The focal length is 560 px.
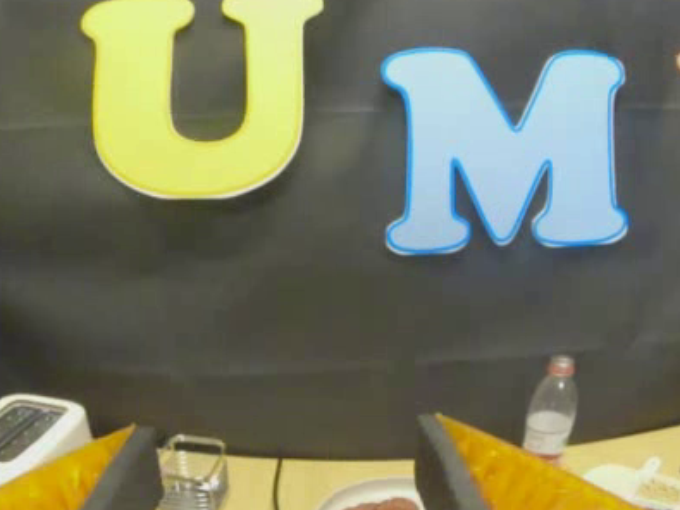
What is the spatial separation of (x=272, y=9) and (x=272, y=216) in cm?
31.6

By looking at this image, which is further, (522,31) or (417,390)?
(417,390)

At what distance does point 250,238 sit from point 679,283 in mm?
672

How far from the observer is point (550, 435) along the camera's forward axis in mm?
675

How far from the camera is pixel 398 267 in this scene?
2.468 feet

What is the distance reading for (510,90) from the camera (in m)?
0.691

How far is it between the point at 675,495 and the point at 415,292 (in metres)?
0.518

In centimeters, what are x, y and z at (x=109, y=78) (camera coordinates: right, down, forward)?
(-32.0, -27.4, 67.8)

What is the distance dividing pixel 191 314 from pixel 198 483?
27.8 cm

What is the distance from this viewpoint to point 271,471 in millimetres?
772

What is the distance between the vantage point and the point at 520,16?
660mm

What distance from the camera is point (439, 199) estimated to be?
0.727 meters

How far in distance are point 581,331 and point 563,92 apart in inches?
15.70

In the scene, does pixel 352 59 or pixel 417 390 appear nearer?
pixel 352 59

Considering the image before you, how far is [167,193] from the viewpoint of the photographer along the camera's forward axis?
2.388 feet

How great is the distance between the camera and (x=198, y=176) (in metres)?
0.721

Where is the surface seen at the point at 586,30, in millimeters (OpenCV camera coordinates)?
(361, -342, 663)

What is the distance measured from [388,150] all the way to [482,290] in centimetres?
26.0

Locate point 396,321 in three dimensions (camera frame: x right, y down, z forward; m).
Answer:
(0.082, 0.108, 0.777)

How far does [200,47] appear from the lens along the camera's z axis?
67.7 centimetres

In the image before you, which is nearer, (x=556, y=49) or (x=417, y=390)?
(x=556, y=49)
